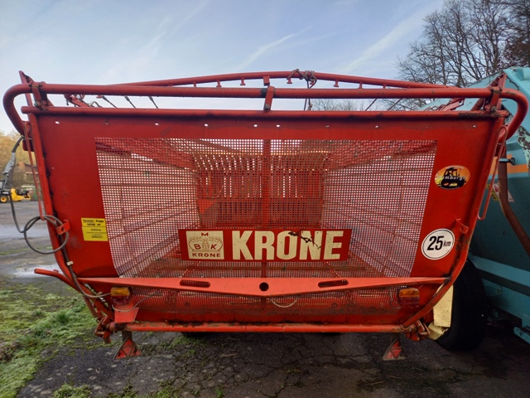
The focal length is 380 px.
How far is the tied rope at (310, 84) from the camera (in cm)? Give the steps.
Edge pixels: (304, 70), (304, 110)
Physical size ≈ 22.9 cm
Size in the image = 110 - 70 = 40 px
Depth = focal length * physical size / size in the image = 380 * 22.9 / 40 = 217.6 cm
